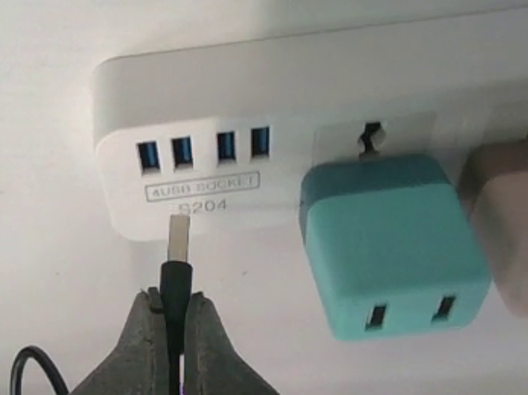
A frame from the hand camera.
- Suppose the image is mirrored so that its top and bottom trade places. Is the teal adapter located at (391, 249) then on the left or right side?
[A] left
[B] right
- B
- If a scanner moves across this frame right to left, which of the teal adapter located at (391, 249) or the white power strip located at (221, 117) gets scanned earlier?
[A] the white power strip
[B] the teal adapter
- B
